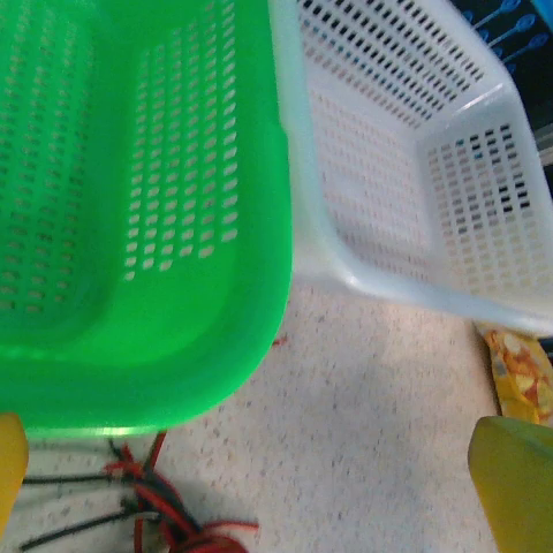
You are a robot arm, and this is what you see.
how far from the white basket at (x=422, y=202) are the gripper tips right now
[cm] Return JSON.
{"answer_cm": 42.4}
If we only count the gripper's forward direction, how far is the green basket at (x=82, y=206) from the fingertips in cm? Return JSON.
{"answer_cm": 14.1}
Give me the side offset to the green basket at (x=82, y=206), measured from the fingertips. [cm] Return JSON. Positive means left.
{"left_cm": 8.0}
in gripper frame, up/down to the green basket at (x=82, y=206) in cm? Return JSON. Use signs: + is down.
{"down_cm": -0.4}
